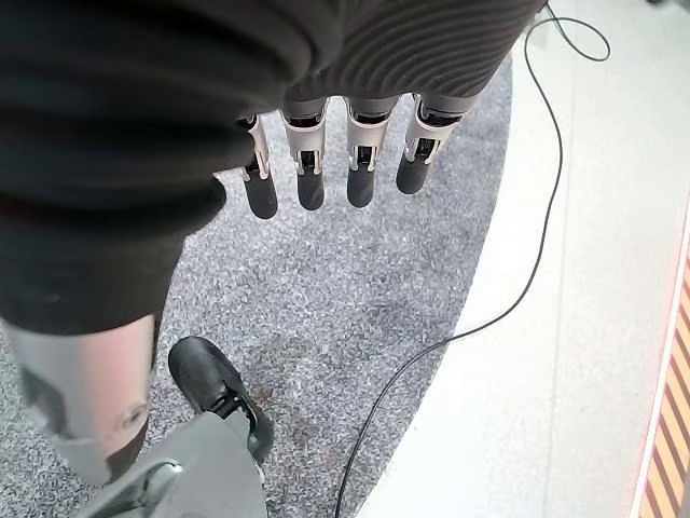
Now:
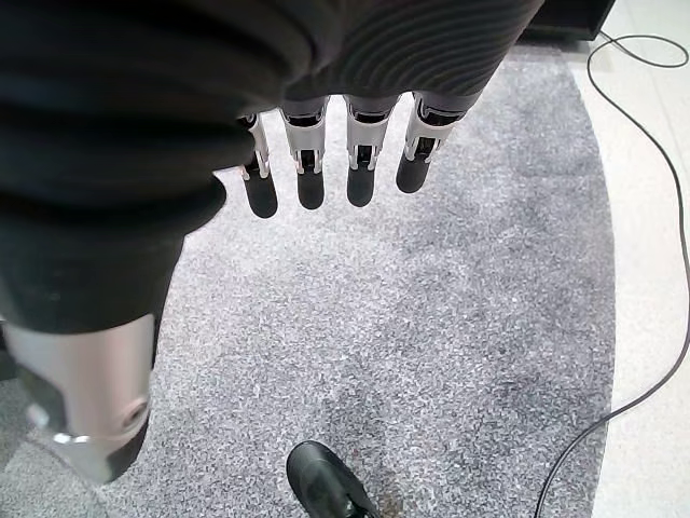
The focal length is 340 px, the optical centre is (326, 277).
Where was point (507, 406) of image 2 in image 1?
[375, 323]
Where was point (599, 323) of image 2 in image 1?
[464, 268]
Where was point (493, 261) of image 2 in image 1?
[396, 203]
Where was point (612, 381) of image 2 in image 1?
[460, 313]
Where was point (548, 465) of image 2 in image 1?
[395, 370]
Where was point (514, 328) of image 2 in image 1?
[398, 263]
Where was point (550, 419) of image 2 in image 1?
[406, 336]
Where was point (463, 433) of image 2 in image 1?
[335, 340]
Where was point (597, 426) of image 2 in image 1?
[439, 345]
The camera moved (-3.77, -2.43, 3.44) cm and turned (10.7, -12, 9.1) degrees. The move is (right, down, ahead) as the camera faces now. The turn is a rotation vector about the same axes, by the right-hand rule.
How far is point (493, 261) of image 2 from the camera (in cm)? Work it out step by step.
In image 1: (396, 203)
Lens distortion: small
With the camera's turn undone = (396, 203) rotated by (-10.7, 12, -9.1) degrees = (463, 249)
Parallax in x = 463 − 493 = -30 px
Pixels from centre = 463 − 326 = 137 px
Depth = (focal length × move right − pixels from centre × move ahead) ÷ parallax = (340 × (-3.77) − 137 × 3.44) ÷ (-30) = (-1281.8 − 471.28) ÷ (-30) = -1753.08 ÷ (-30) = 58.4 cm
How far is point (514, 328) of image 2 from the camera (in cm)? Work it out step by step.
In image 1: (398, 263)
Lens distortion: small
With the camera's turn undone = (398, 263) rotated by (-10.7, 12, -9.1) degrees = (480, 310)
Parallax in x = 480 − 514 = -34 px
Pixels from centre = 480 − 326 = 154 px
Depth = (focal length × move right − pixels from centre × move ahead) ÷ parallax = (340 × (-3.77) − 154 × 3.44) ÷ (-34) = (-1281.8 − 529.76) ÷ (-34) = -1811.56 ÷ (-34) = 53.3 cm
